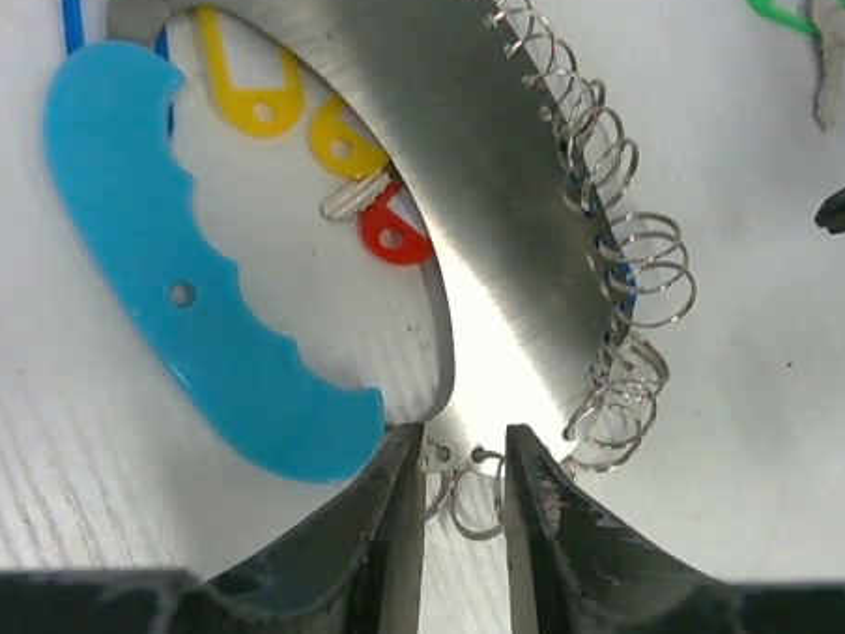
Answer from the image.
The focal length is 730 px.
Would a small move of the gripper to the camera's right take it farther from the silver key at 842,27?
No.

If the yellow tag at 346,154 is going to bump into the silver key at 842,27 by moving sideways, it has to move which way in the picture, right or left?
Right.

